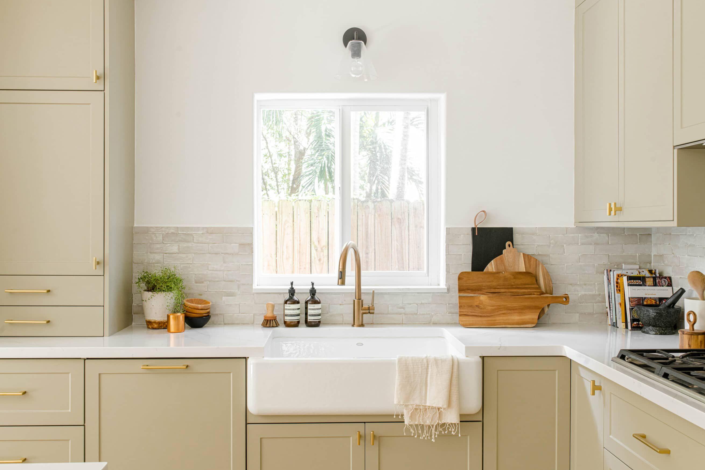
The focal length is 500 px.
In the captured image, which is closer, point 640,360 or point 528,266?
point 640,360

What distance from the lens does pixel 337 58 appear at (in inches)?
101

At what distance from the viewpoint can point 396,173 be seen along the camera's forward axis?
8.93 ft

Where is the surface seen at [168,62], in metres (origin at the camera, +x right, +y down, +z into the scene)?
(-0.93, -0.87, 2.53)

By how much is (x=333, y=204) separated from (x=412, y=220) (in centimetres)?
44

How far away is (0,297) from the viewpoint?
7.20 ft

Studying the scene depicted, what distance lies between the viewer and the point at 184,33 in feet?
8.32

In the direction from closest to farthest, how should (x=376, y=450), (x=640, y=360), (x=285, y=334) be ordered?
(x=640, y=360) → (x=376, y=450) → (x=285, y=334)

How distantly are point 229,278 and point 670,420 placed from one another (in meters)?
1.92

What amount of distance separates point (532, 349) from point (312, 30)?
1.83 m

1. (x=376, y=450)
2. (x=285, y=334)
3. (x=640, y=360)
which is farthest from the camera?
(x=285, y=334)

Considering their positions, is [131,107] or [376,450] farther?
[131,107]

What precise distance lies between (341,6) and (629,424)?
2206 mm

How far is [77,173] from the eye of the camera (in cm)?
222

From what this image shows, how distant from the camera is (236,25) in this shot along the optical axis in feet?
8.33

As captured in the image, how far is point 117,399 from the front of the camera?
1.98 meters

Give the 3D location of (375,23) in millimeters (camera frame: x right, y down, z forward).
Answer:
(118, -1073, 2562)

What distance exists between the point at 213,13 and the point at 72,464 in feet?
7.41

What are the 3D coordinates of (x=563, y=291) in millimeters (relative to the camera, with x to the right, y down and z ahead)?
(1083, 292, 2604)

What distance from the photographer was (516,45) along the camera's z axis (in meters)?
2.59

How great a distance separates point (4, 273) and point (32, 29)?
1076 millimetres

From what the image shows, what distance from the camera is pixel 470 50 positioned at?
2.58 m

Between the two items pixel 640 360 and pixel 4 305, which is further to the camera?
pixel 4 305
